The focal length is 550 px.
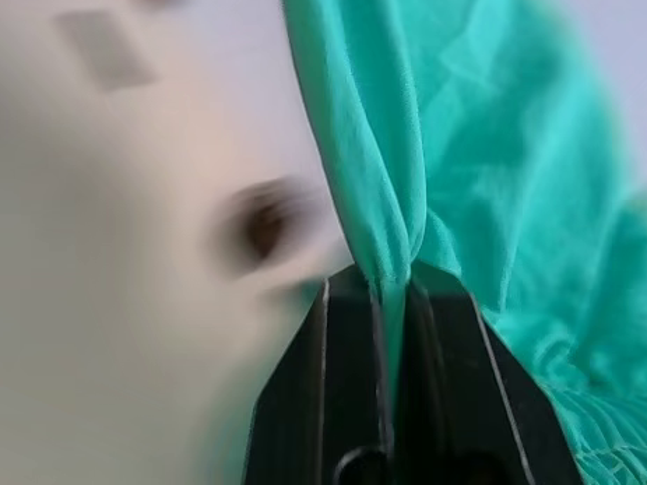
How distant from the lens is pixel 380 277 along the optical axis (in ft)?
0.27

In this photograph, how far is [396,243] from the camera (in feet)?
0.27

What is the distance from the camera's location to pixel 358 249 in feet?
0.28

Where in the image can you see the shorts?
(498, 183)

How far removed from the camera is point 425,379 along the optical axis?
6.5 centimetres

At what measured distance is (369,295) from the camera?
7.6 cm

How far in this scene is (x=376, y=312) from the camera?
0.07 metres
